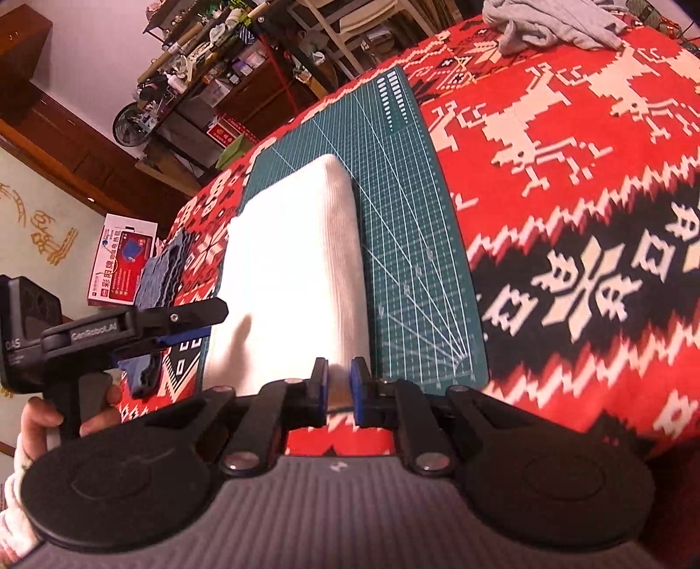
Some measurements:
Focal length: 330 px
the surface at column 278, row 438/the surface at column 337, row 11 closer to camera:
the surface at column 278, row 438
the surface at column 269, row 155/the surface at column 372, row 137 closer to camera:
the surface at column 372, row 137
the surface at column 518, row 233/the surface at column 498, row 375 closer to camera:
the surface at column 498, row 375
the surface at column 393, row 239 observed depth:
243 millimetres
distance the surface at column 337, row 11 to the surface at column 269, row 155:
1528 millimetres
